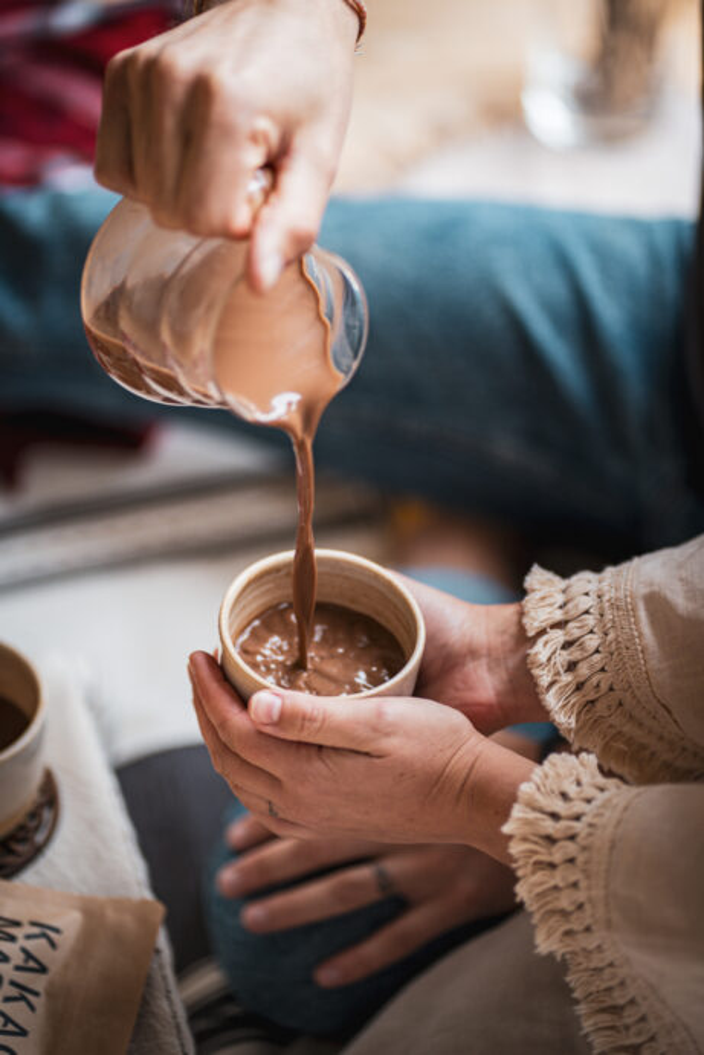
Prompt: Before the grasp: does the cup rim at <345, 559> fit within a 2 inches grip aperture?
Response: No.

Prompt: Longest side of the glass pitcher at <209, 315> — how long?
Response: At full length, the glass pitcher at <209, 315> measures close to 4.5 inches.

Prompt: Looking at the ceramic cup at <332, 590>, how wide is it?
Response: The ceramic cup at <332, 590> is approximately 3.7 inches in width.

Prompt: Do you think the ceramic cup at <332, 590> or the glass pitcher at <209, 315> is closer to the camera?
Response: Between the ceramic cup at <332, 590> and the glass pitcher at <209, 315>, the one that comes first in depth is the glass pitcher.

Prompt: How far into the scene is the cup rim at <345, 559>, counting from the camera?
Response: The distance from the camera to the cup rim at <345, 559> is 27.2 inches.

